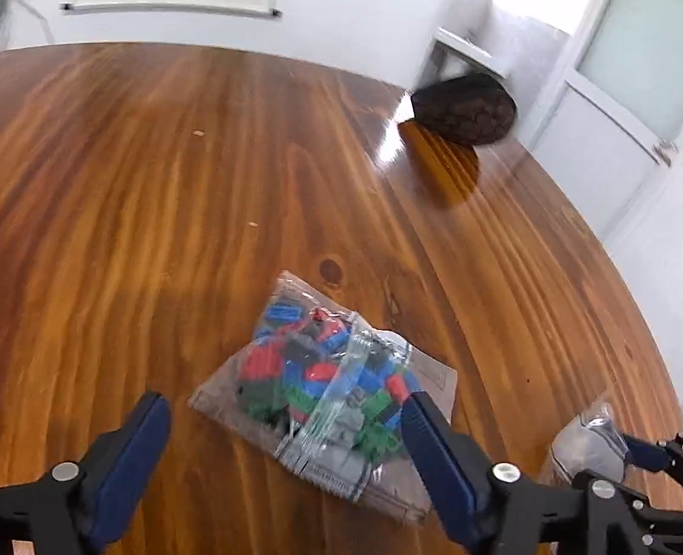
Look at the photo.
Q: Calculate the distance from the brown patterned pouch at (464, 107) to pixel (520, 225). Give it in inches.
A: 5.9 inches
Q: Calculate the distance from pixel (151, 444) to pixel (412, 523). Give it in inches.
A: 4.5 inches
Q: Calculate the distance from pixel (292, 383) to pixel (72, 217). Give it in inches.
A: 6.2 inches
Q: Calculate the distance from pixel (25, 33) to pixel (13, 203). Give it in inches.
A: 55.2 inches
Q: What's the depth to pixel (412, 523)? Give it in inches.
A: 5.3 inches
